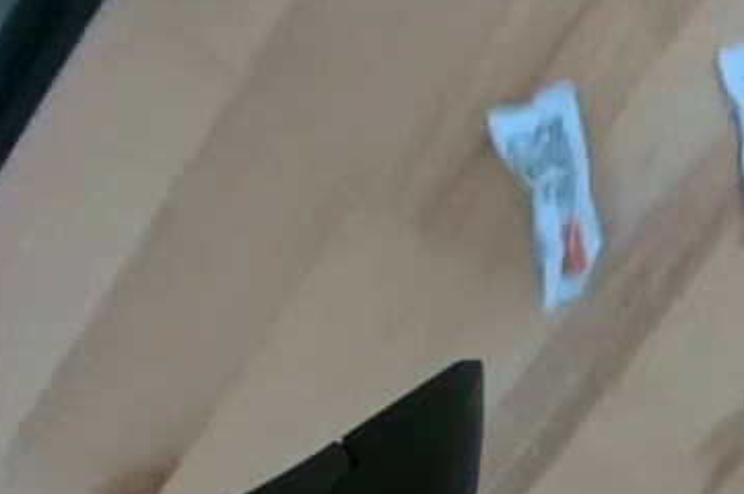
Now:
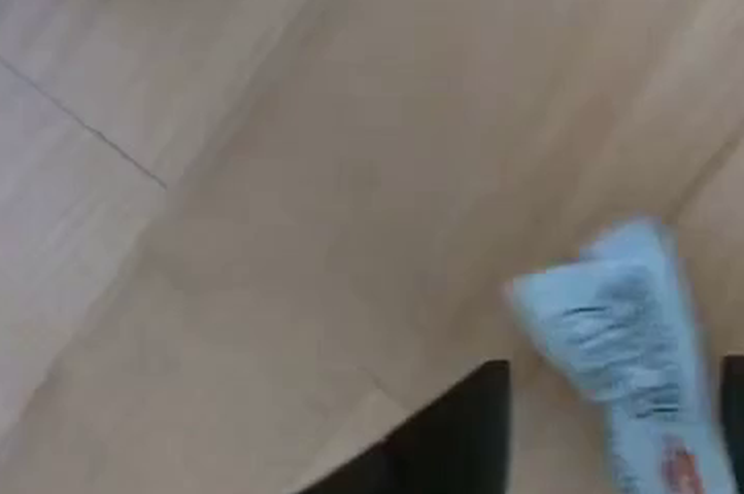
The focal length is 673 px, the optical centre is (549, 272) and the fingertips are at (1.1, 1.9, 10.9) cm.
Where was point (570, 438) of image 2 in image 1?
[503, 219]
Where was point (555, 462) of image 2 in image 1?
[490, 237]
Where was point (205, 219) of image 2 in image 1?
[264, 90]
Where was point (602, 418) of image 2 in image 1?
[530, 198]
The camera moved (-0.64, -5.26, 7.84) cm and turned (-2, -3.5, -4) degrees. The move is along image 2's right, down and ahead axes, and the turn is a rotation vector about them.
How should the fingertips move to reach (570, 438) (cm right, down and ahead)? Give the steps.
Match in image 1: (503, 219)
Lens distortion: small
With the camera's turn undone = (503, 219) rotated by (2, 3.5, 4) degrees = (549, 194)
Parallax in y = 194 - 438 = -244 px
Pixels from centre = 194 - 272 = -78 px
Depth = (focal length * move down - pixels from centre * move ahead) / parallax = (673 * (-5.26) - (-78) * 7.84) / (-244) = (-3539.98 - (-611.52)) / (-244) = -2928.46 / (-244) = 12.0 cm
Right of the camera = (x - centre x) * depth / focal length = (570 - 549) * 12.0 / 673 = 0.4 cm
Down from the camera = (y - centre y) * depth / focal length = (438 - 272) * 12.0 / 673 = 3.0 cm
Offset = (right, down, depth) - fingertips = (0.4, 3.0, 12.0) - (1.1, 1.9, 10.9) = (-0.7, 1.1, 1.1) cm
Would the fingertips close on that exact spot? maybe
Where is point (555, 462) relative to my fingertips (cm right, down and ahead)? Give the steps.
Match in image 1: (490, 237)
Lens distortion: small
With the camera's turn undone = (490, 237) rotated by (2, 3.5, 4) degrees = (535, 211)
Parallax in y = 211 - 462 = -251 px
Pixels from centre = 211 - 272 = -61 px
Depth = (focal length * move down - pixels from centre * move ahead) / parallax = (673 * (-5.26) - (-61) * 7.84) / (-251) = (-3539.98 - (-478.24)) / (-251) = -3061.74 / (-251) = 12.2 cm
Right of the camera = (x - centre x) * depth / focal length = (555 - 549) * 12.2 / 673 = 0.1 cm
Down from the camera = (y - centre y) * depth / focal length = (462 - 272) * 12.2 / 673 = 3.4 cm
Offset = (right, down, depth) - fingertips = (0.1, 3.4, 12.2) - (1.1, 1.9, 10.9) = (-1.0, 1.5, 1.3) cm
Would the fingertips close on that exact spot? no
